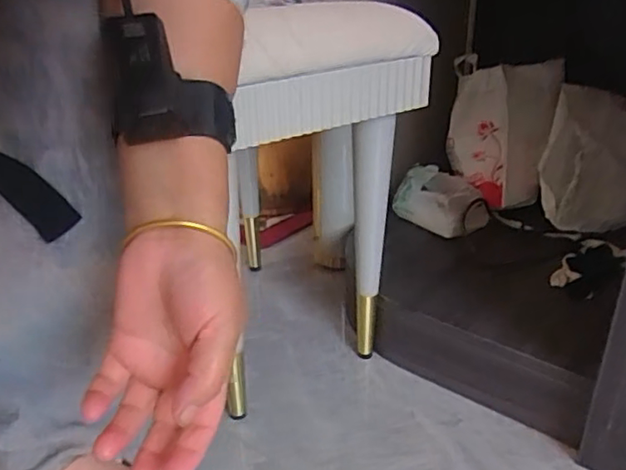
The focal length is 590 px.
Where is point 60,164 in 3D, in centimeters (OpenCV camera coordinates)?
(-17.3, -4.9, 40.8)

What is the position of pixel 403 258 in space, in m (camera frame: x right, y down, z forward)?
(0.147, 0.039, 0.956)

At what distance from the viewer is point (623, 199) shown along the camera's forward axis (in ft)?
2.924

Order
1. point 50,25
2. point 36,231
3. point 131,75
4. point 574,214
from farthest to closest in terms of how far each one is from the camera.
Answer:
1. point 574,214
2. point 36,231
3. point 50,25
4. point 131,75

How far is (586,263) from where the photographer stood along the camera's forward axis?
0.830m

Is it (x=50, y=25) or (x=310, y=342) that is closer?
(x=50, y=25)

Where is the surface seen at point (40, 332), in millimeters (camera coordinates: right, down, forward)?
(-215, 77, 468)

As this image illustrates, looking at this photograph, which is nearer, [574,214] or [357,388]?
[357,388]

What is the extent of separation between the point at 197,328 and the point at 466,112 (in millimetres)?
751

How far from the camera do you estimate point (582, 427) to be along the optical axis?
0.645 meters

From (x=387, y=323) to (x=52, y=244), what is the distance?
485 millimetres

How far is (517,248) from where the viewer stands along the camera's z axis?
0.900 metres

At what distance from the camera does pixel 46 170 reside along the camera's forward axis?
16.16 inches

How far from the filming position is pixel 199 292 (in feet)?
1.035

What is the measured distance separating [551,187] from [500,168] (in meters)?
0.082

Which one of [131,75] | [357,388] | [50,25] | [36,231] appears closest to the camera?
[131,75]

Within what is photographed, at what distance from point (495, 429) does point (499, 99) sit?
50.5cm

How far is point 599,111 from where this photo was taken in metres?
0.873

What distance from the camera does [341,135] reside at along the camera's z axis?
911 millimetres

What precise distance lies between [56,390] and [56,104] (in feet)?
0.804

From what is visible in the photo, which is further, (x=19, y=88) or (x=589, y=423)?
(x=589, y=423)

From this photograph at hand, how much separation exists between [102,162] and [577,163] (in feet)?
2.289

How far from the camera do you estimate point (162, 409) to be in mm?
350
